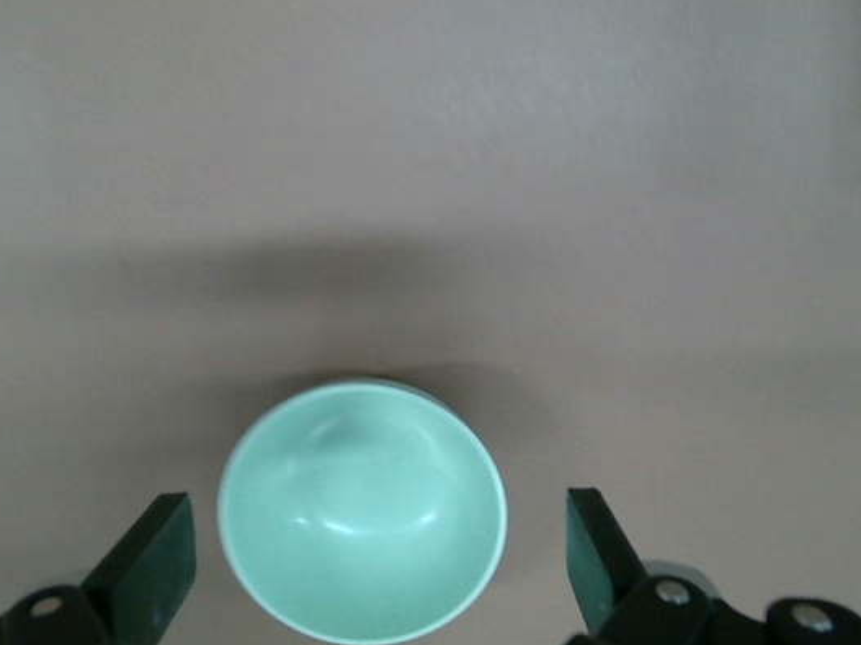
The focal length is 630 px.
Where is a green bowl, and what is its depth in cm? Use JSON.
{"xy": [361, 497], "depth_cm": 33.9}
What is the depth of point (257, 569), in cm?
31.3
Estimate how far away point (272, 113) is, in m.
0.313
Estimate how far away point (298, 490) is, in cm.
33.4
